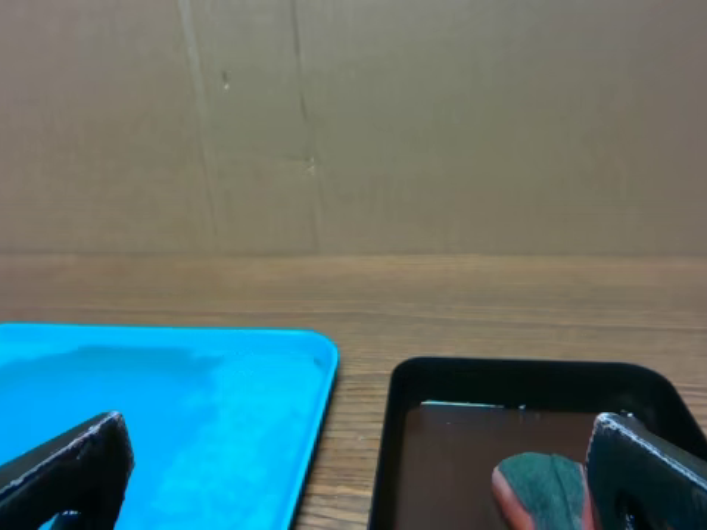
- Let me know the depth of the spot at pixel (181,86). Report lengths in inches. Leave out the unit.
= 24.1
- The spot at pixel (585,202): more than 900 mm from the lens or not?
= Nope.
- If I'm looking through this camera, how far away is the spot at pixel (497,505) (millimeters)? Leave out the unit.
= 283
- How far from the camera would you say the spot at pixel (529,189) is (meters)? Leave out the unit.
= 0.580
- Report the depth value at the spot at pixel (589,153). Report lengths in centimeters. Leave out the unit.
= 55.1
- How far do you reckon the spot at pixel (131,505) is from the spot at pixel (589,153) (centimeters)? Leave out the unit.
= 56.2
